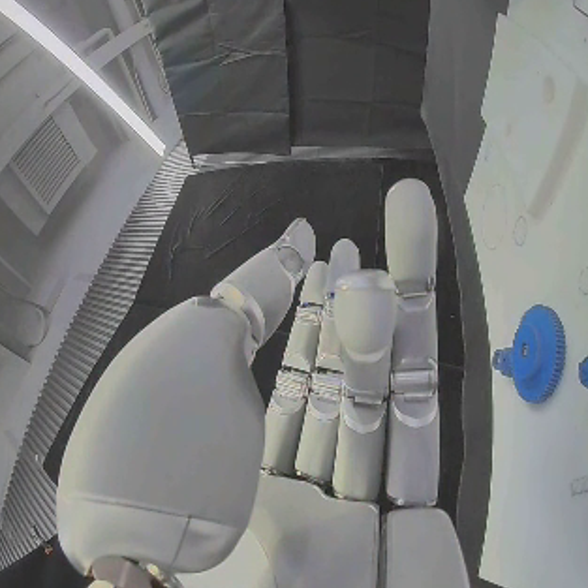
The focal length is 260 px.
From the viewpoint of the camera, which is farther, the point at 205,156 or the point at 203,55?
the point at 205,156

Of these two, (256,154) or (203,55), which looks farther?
(256,154)

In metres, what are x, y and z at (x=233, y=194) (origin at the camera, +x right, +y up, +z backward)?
(-0.309, 0.432, -1.313)

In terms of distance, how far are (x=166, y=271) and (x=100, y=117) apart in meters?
1.726

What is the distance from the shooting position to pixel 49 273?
49.19 inches

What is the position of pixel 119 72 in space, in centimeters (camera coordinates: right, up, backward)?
(-162.7, 186.3, -183.9)

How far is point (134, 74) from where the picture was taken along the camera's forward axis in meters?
1.955

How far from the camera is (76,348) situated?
99.8 cm

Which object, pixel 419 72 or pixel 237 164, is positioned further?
pixel 237 164

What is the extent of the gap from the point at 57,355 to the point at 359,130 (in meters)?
1.924

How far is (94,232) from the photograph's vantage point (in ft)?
4.721

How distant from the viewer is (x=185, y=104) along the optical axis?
4.141 ft

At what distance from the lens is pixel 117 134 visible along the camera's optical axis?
187.7 centimetres

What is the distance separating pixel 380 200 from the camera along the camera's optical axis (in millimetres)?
1071

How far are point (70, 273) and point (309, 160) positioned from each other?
5.298 ft

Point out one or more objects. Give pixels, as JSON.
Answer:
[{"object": "gear", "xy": [540, 350]}]

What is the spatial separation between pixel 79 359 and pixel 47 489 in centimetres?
54.1

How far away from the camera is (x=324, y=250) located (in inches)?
39.32
